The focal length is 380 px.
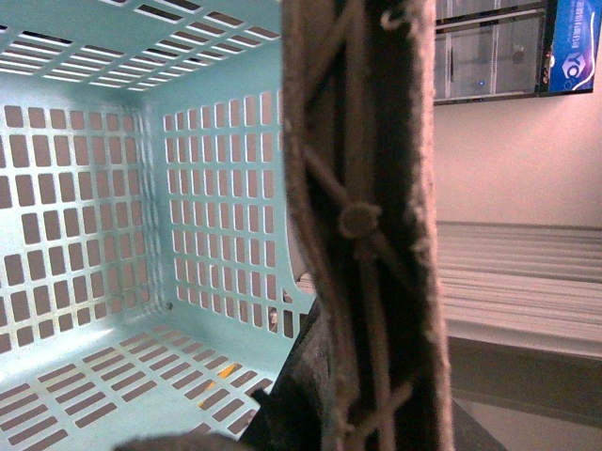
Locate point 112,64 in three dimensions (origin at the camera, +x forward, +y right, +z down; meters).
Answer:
(0.241, -0.122, -0.108)

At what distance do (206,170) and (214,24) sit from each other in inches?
4.82

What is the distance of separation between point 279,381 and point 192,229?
0.25 meters

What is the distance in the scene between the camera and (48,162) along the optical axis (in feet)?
0.88

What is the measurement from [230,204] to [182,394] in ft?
0.48

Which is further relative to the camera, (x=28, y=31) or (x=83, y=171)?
(x=83, y=171)

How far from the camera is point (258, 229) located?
282 mm

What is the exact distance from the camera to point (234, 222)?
29.3 cm

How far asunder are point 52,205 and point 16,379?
0.428 feet

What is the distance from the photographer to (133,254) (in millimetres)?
321

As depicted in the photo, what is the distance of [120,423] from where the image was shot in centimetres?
24.3

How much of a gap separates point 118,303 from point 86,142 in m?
0.14

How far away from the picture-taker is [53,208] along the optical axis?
0.28 m

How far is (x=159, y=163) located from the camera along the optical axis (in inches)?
12.69

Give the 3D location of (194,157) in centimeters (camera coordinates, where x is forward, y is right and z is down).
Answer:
(30.2, -8.6, -5.9)

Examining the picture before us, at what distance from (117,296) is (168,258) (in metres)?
0.05

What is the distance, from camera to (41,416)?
244 millimetres

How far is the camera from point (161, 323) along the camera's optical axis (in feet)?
1.11

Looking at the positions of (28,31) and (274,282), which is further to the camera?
(274,282)

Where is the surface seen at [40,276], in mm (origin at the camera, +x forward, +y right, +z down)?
(287, -200, 36)
